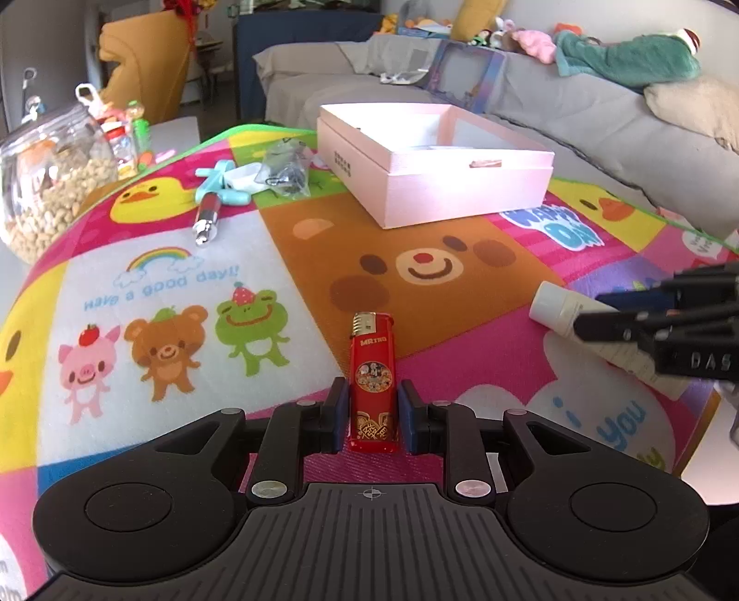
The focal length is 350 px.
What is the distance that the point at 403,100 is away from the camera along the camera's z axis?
1.107 m

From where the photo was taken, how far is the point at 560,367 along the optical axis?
18.8 cm

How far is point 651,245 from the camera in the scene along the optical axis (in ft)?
1.116

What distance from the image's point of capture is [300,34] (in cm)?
164.9

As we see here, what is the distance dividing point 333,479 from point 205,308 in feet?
0.451

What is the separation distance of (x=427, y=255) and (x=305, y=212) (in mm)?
119

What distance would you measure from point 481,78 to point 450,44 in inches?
12.39

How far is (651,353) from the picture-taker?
113 millimetres

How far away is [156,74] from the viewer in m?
1.292

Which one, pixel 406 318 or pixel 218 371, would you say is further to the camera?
pixel 406 318

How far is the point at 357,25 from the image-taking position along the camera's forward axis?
1743 millimetres

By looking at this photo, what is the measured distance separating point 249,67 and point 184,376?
2.245 meters

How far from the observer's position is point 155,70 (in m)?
1.271

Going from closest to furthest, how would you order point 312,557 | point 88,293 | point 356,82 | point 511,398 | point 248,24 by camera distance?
point 312,557 < point 511,398 < point 88,293 < point 356,82 < point 248,24

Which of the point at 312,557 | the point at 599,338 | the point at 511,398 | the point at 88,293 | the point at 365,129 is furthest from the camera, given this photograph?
the point at 365,129

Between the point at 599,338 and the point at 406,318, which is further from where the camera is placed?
the point at 406,318

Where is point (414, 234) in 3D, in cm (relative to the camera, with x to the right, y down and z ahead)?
(3.7, -5.9, 28.5)

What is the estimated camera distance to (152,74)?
127.3 centimetres

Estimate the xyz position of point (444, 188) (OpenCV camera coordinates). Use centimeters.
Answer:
(6.4, -9.9, 28.0)

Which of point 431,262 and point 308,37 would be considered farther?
point 308,37

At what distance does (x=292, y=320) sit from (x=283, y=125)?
1.622 metres

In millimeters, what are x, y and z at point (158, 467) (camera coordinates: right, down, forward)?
(-47, 36, 60)

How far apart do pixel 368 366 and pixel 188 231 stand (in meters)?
0.220
